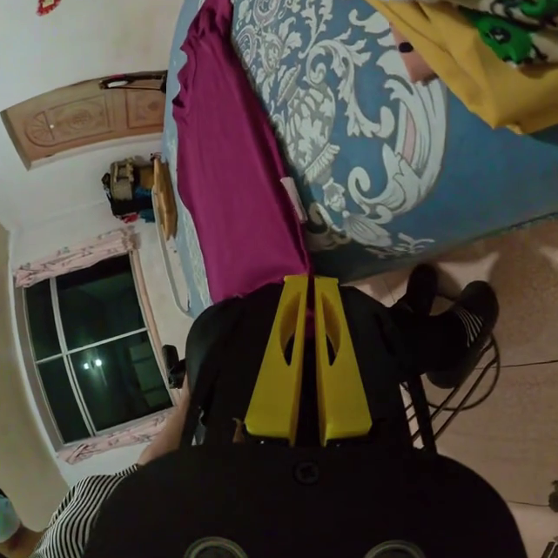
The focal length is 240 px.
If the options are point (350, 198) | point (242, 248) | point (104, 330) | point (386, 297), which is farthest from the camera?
point (104, 330)

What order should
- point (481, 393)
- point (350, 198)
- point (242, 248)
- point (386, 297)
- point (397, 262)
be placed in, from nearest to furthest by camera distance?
point (350, 198)
point (397, 262)
point (242, 248)
point (481, 393)
point (386, 297)

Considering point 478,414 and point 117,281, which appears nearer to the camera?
point 478,414

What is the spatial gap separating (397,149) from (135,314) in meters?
5.328

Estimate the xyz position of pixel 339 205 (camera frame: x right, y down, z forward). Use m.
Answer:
(0.061, -0.076, 0.241)

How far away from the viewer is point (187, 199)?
3.238 ft

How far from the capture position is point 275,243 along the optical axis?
0.363 metres

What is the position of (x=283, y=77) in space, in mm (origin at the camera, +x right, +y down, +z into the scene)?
(-2, -263, 261)

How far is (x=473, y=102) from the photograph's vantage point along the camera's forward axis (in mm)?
72

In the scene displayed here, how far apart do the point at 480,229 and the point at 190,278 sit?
5.473ft

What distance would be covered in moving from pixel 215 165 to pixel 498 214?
24.16 inches

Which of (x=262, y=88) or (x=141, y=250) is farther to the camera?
(x=141, y=250)

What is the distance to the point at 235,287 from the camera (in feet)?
2.104

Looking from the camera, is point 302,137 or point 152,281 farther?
point 152,281

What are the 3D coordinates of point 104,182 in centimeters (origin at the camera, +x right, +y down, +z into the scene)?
(-324.1, -175.6, 370.5)

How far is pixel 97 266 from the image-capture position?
14.433 feet

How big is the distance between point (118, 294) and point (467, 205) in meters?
5.523

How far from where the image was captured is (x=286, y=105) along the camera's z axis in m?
0.269

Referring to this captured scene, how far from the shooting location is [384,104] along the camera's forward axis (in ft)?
0.507

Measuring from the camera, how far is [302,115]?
247mm

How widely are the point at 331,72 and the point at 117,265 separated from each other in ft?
18.168

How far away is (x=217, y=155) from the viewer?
1.847ft

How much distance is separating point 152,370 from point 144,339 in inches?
24.45
